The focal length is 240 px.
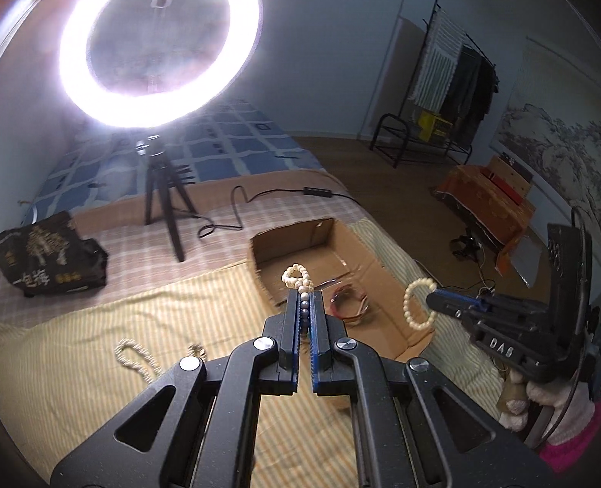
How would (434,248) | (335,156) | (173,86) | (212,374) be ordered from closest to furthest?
(212,374) < (173,86) < (434,248) < (335,156)

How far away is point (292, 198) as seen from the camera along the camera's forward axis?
533 millimetres

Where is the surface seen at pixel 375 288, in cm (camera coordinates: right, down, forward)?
(12.0, 7.3, 36.4)

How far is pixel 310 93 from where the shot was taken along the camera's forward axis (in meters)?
1.541

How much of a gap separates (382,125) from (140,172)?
189.6 cm

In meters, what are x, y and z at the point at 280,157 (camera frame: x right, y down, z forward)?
(-0.064, -0.274, 0.714)

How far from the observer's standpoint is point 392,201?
4.353ft

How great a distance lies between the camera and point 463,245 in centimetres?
112.6

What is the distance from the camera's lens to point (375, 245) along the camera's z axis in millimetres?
461

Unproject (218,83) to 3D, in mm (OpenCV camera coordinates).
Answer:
(-108, -209, 243)

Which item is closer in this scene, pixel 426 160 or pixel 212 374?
pixel 212 374

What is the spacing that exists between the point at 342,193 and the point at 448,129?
204.4cm

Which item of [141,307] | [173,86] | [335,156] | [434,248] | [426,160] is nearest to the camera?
[173,86]

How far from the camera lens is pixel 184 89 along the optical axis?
0.226 metres

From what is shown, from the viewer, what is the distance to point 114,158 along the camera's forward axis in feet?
1.813

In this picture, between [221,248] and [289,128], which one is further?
[289,128]

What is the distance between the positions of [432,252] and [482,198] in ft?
2.125

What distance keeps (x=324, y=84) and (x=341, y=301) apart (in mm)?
1763

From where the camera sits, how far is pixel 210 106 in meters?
1.051

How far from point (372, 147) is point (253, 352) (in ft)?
6.895

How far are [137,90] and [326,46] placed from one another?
1695 millimetres

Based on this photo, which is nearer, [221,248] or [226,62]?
[226,62]

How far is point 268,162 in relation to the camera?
0.675 meters
